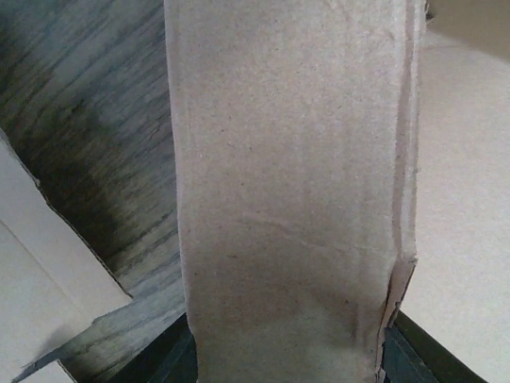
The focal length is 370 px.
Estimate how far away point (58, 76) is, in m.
0.17
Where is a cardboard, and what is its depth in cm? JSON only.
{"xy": [292, 57], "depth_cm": 6.5}
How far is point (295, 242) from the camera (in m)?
0.07
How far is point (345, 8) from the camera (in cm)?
6.4
